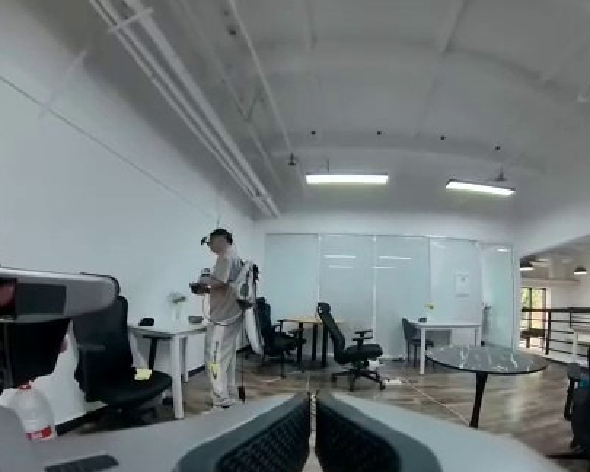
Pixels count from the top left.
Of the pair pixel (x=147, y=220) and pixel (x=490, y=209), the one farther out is pixel (x=490, y=209).
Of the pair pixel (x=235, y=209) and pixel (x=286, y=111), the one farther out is pixel (x=235, y=209).
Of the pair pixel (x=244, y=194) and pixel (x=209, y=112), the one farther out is pixel (x=244, y=194).
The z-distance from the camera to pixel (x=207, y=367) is 1.53 metres.
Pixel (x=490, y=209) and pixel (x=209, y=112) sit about 5.08 metres from each other.
